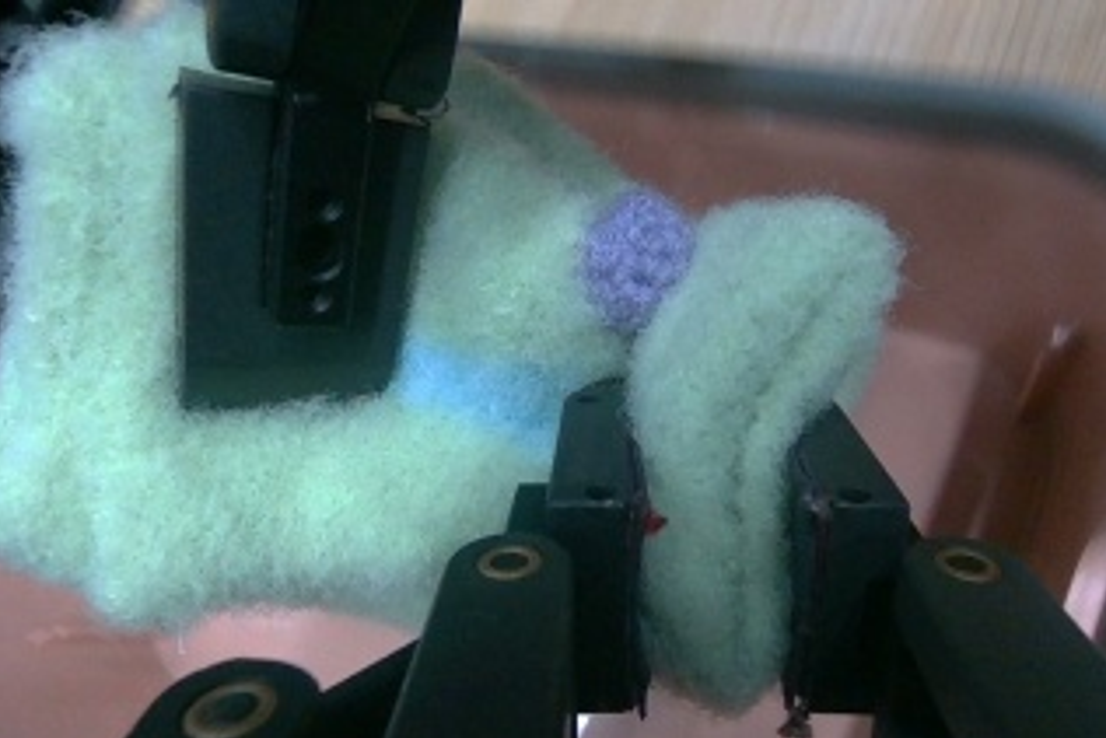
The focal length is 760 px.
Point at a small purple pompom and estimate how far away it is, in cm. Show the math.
Pixel: (642, 236)
Opposite edges: (593, 300), (680, 213)
Size in the image = sqrt((680 - 593)**2 + (300 - 213)**2) = 123 px
True size ~ 1.6 cm
Distance = focal length * true size / size in the image = 760 * 1.6 / 123 = 9.9 cm
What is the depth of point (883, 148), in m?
0.13
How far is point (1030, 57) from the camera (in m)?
0.21
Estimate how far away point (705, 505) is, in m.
0.09
